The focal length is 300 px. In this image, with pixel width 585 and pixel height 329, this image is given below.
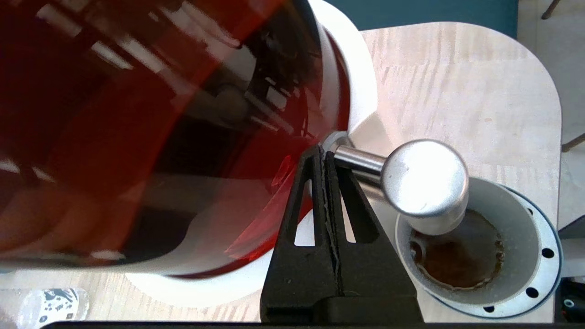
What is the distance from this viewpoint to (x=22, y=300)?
1.486 ft

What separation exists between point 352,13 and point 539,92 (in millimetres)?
724

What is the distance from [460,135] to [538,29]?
3.401ft

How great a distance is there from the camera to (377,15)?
88.6cm

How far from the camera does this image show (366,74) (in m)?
0.162

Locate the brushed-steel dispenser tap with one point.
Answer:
(424,178)

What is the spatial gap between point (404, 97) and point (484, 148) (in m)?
0.125

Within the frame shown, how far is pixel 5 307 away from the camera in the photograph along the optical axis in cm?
45.0

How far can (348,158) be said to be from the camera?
0.377 ft

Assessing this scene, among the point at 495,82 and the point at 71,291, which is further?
the point at 71,291

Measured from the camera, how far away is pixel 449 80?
392 mm

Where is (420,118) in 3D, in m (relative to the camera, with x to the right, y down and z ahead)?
(0.169, -0.067, 0.397)

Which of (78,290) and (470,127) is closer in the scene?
(470,127)

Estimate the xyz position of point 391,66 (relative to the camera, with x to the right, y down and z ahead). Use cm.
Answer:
(13.8, -14.6, 42.4)

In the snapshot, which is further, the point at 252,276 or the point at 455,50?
the point at 455,50

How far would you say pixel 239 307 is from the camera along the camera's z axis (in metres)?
0.407

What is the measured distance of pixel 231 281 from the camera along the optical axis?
141 mm

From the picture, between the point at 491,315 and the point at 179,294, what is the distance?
0.809ft
